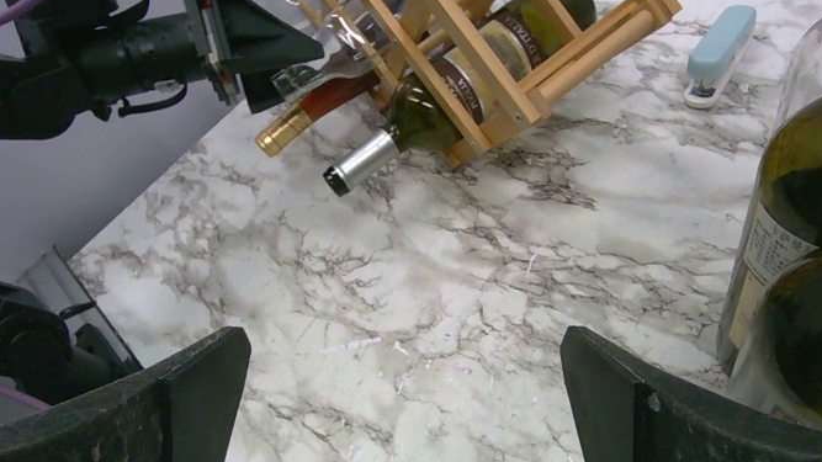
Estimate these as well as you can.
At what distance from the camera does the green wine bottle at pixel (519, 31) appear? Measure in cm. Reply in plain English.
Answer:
The green wine bottle at pixel (519, 31) sits 46.7 cm from the camera.
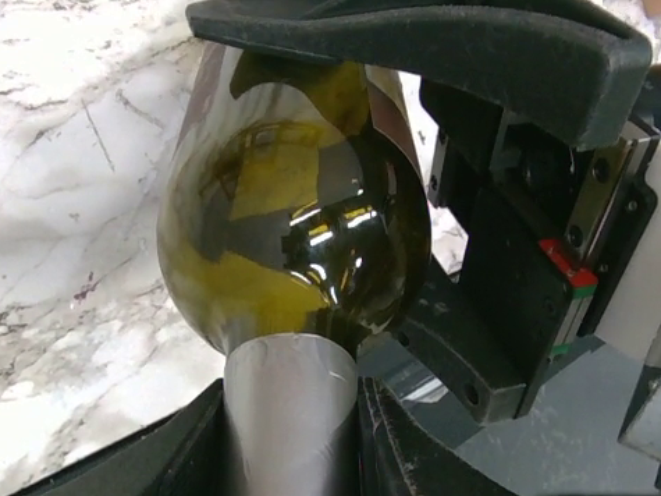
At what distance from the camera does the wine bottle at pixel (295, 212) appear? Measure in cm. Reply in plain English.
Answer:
The wine bottle at pixel (295, 212) sits 13.7 cm from the camera.
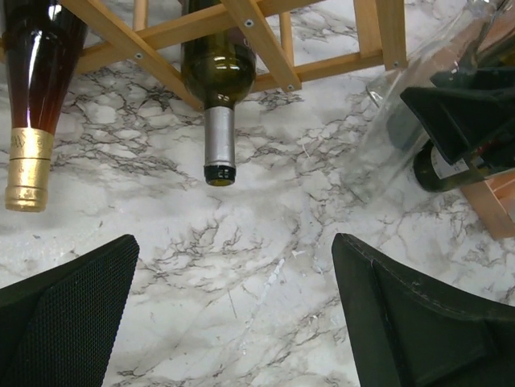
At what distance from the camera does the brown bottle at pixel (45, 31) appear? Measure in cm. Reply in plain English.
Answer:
The brown bottle at pixel (45, 31) sits 27.5 cm from the camera.
